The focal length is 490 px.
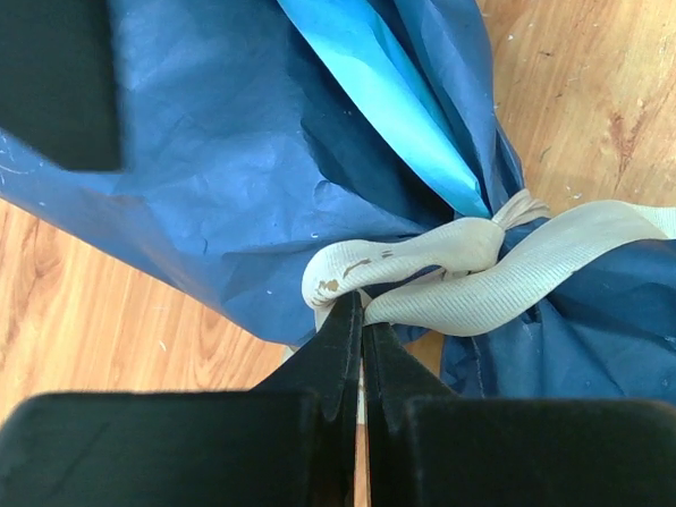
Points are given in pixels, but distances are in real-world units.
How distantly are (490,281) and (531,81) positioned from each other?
0.386ft

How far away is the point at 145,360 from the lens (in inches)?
12.20

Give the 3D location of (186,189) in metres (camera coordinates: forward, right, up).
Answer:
(0.156, -0.047, 0.020)

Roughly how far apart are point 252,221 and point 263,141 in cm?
2.4

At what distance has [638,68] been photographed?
0.175 meters

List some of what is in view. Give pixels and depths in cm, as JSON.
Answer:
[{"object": "ribbon", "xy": [513, 282], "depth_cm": 11.6}]

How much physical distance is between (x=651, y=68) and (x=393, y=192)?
0.374ft

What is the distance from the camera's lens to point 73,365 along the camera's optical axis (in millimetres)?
347

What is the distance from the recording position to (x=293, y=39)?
0.152m

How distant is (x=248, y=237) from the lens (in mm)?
152

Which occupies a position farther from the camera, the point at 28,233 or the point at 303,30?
the point at 28,233

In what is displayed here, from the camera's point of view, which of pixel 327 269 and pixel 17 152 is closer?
pixel 327 269

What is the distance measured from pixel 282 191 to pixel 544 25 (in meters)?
0.133

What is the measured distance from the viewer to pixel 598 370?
14.6 cm

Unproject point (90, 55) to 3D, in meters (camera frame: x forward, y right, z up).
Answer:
(0.083, -0.041, 0.033)

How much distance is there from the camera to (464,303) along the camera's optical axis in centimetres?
11.6

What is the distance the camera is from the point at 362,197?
5.51 inches

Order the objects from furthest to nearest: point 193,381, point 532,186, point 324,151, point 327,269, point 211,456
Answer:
point 193,381 → point 532,186 → point 324,151 → point 327,269 → point 211,456
